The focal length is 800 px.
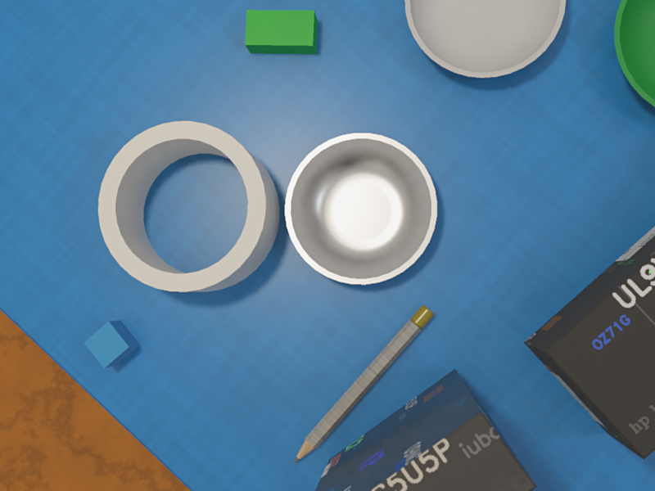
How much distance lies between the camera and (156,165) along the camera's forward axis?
0.483m

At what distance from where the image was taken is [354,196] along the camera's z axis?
0.480 metres

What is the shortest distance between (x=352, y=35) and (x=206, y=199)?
5.32 inches

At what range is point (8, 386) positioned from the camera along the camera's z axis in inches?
55.45

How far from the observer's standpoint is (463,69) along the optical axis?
0.458m

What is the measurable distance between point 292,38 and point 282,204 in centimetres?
10.0

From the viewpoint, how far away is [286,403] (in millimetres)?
481

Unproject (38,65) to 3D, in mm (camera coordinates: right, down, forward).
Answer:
(-185, -115, 510)

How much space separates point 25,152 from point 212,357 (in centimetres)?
17.7

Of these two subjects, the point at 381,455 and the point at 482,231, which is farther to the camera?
the point at 482,231

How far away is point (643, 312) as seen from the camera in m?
0.393

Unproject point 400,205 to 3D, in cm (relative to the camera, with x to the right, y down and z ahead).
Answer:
(4.4, -2.4, 47.7)

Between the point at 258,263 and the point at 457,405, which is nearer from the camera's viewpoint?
the point at 457,405

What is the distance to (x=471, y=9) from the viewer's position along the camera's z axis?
1.574ft

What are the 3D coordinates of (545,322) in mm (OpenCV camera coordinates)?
(128, 45, 469)

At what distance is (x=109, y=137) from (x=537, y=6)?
0.274m

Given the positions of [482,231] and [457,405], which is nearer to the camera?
[457,405]

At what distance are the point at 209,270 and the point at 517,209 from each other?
18.5 cm

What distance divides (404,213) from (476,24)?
0.400ft

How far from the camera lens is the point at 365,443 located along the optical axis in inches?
17.02

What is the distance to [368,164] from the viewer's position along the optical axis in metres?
0.478
